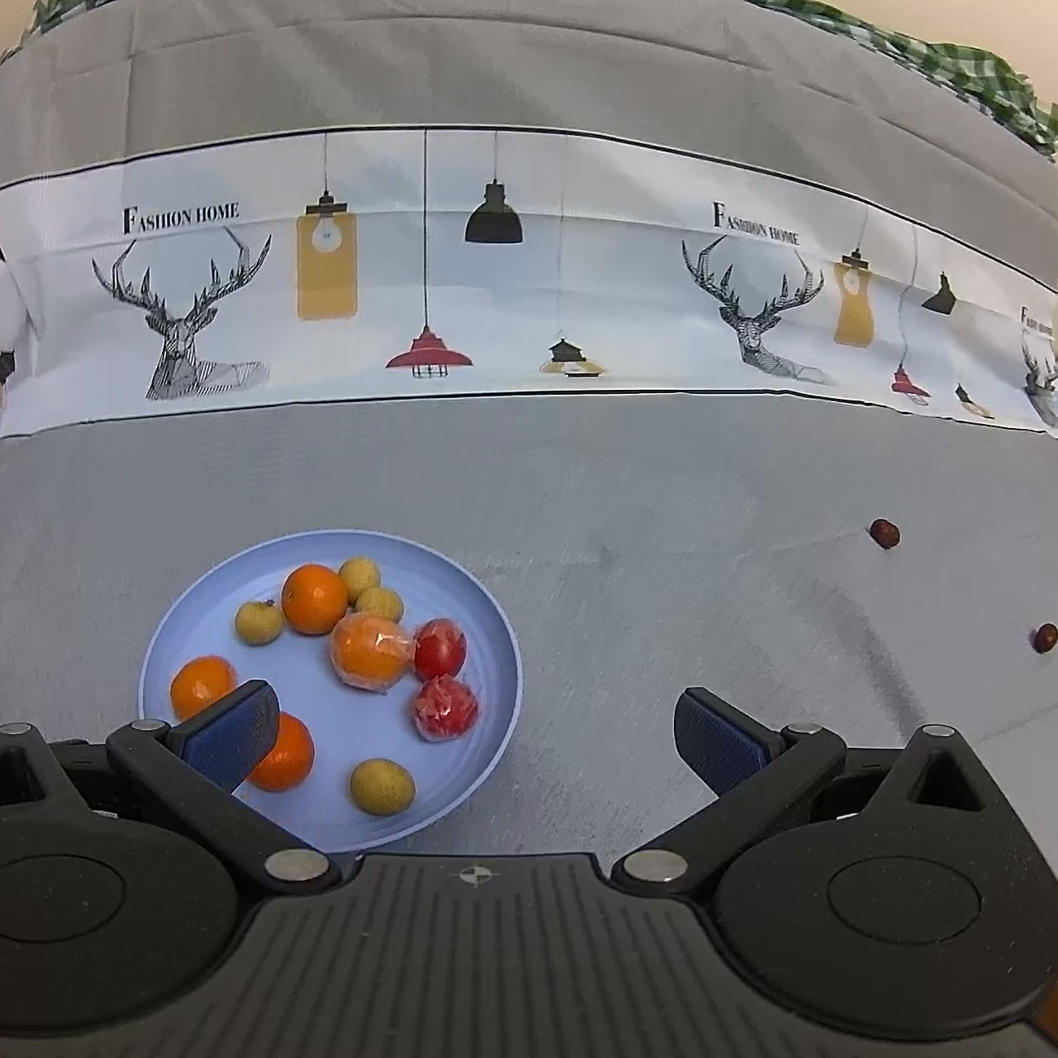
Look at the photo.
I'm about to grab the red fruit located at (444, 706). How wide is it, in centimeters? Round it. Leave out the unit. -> 3
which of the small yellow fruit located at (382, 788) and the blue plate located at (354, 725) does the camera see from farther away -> blue plate
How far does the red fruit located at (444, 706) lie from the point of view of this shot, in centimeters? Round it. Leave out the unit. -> 28
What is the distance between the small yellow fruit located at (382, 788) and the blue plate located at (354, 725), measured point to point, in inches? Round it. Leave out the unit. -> 2
